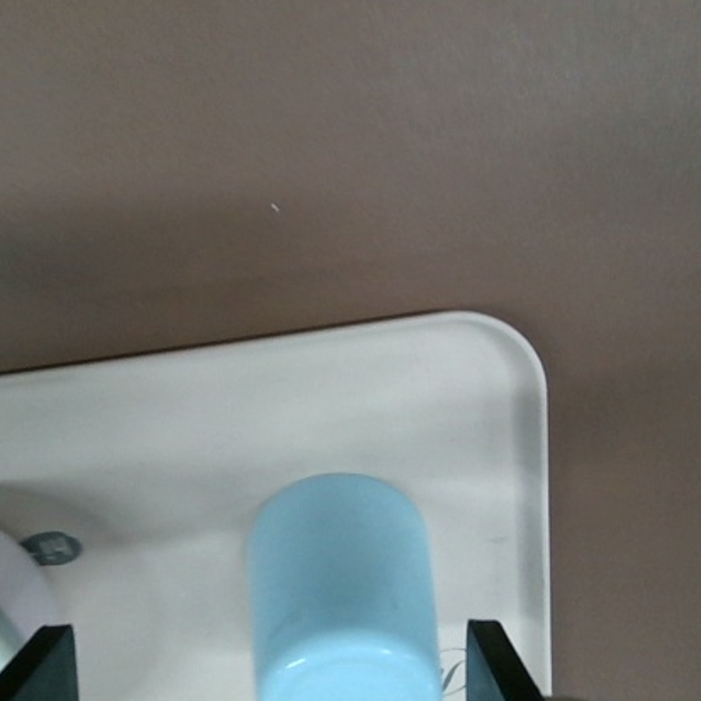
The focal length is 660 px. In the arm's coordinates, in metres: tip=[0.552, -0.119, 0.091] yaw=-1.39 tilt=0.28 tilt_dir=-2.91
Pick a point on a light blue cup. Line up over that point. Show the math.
Light blue cup: at (342, 598)
Spot straight below the gripper: (284, 454)
Gap right in the picture ≈ 0.019 m
Gap up in the picture ≈ -0.020 m
Picture right, in the arm's axes = (cos(yaw), sin(yaw)) = (cos(-1.39), sin(-1.39)) = (0.180, -0.984)
Picture up, in the arm's axes = (-sin(yaw), cos(yaw)) = (0.984, 0.180)
Move = gap right × picture right + gap up × picture up = 0.019 × (0.180, -0.984) + (-0.020) × (0.984, 0.180) = (-0.016, -0.022) m
New position = tip + move = (0.552, -0.119) + (-0.016, -0.022) = (0.536, -0.141) m
Length of the move = √((-0.016)² + (-0.022)²) = 0.027 m
Lined up before the move (within 0.02 m)? 0.027 ≥ 0.02, so no
